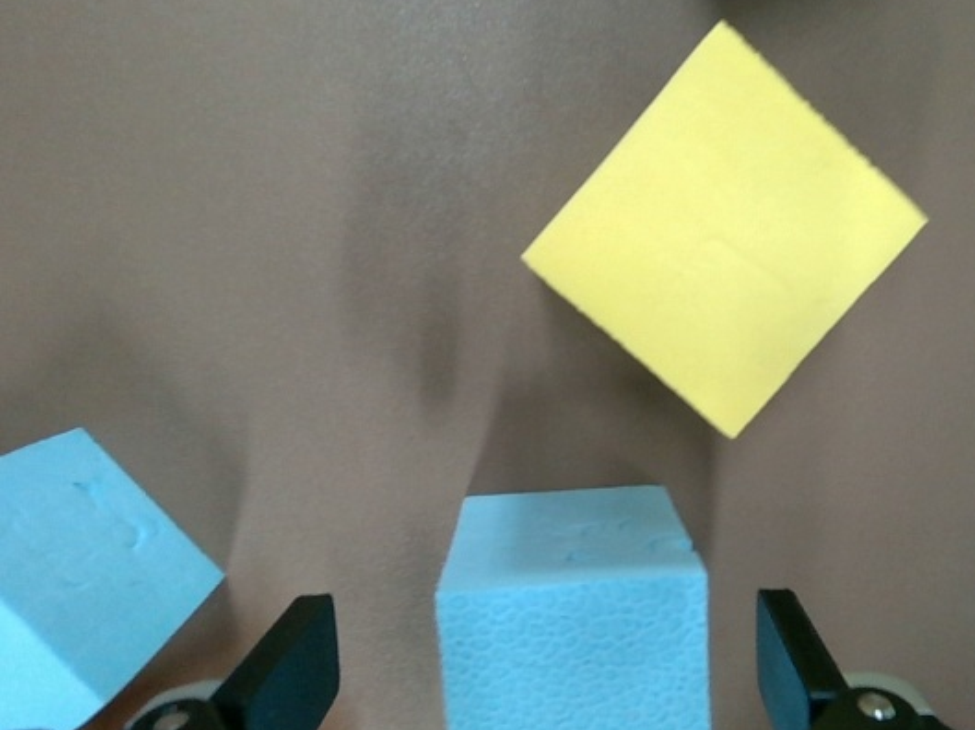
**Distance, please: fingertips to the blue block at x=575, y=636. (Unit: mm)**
14

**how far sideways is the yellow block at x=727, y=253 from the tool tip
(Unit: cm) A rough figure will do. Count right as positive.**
4

